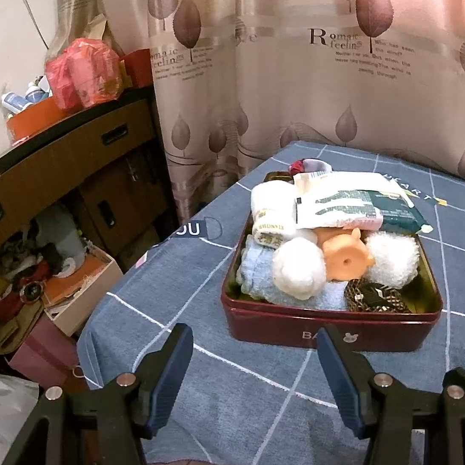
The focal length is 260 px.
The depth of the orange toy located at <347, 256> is 214 millimetres.
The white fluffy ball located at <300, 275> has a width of 40 millimetres.
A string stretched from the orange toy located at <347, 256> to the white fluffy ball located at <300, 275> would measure 56 millimetres.
